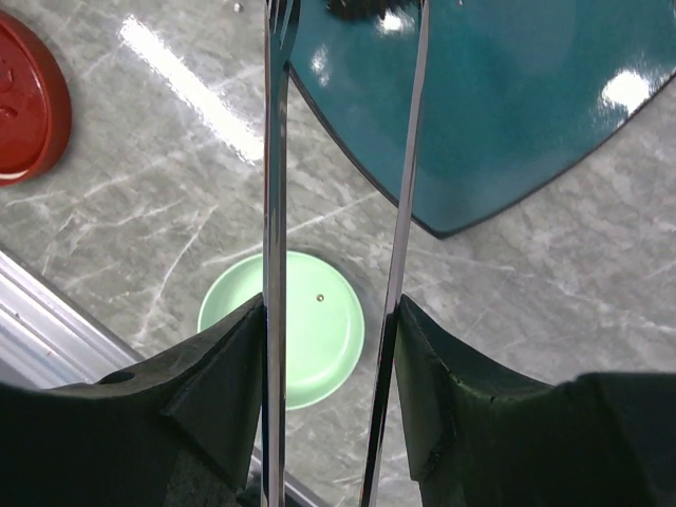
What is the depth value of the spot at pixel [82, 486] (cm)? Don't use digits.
Five centimetres
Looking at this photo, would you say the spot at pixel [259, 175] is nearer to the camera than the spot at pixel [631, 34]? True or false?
False
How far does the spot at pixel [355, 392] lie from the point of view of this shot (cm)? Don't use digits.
Thirty-four centimetres
